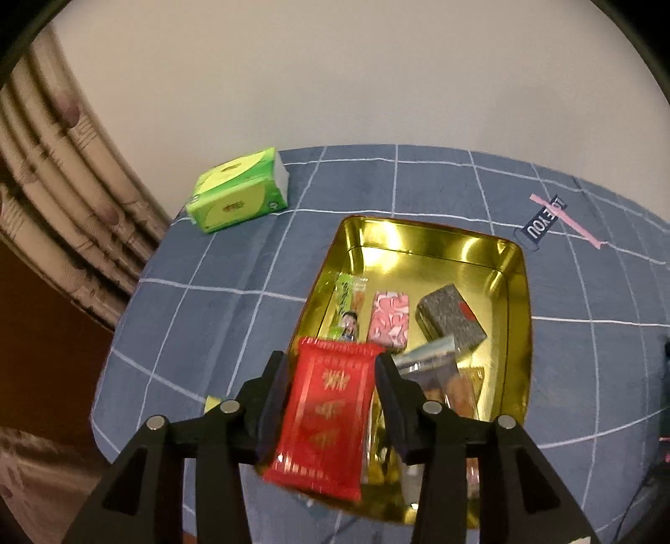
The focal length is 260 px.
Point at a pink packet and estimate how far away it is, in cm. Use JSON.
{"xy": [390, 320], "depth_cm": 20.2}
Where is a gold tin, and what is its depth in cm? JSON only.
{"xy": [513, 268], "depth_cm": 19.8}
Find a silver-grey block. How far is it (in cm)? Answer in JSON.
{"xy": [450, 320], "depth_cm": 18.9}
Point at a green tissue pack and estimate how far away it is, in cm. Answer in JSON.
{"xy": [239, 194], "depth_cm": 30.1}
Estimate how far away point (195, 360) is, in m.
0.244
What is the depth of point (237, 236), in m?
0.330
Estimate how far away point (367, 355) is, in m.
0.169
